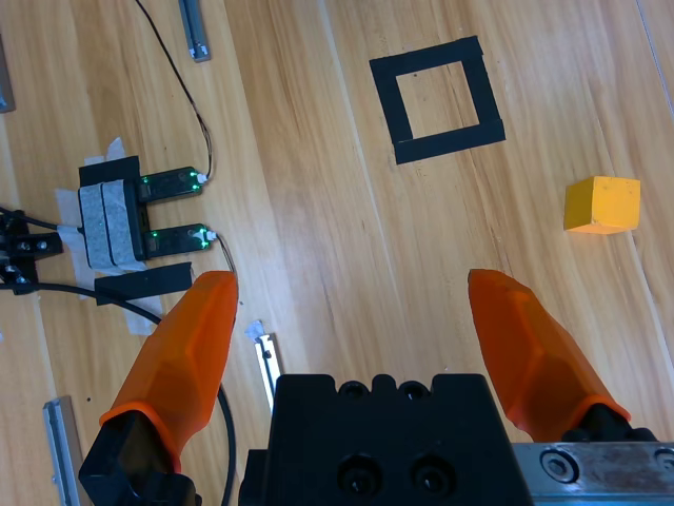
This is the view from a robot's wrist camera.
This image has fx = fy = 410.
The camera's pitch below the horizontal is 85°.
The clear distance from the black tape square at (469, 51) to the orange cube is 69 millimeters.
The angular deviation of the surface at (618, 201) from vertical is 89°.
